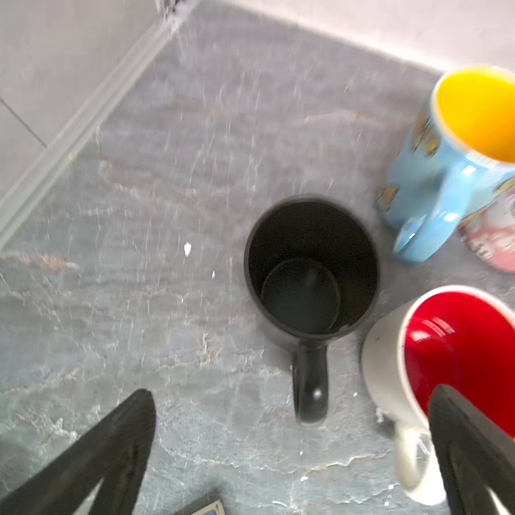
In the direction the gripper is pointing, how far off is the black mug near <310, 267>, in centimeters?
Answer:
16.0 cm
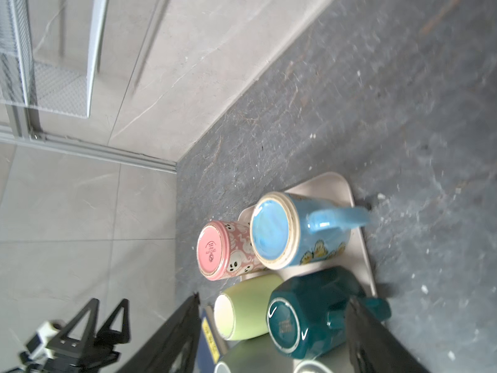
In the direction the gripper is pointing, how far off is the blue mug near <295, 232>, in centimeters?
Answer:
11.5 cm
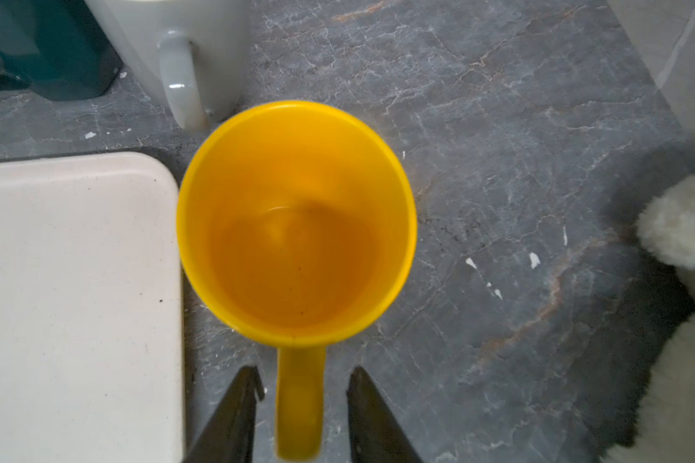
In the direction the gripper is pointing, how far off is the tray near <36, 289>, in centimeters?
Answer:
7.2 cm
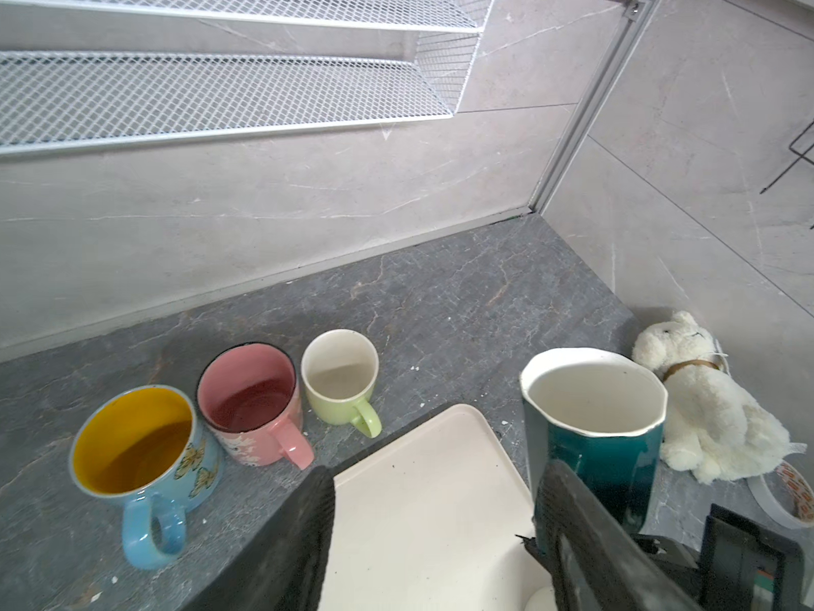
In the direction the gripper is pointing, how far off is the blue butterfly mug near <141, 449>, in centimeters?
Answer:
17.6 cm
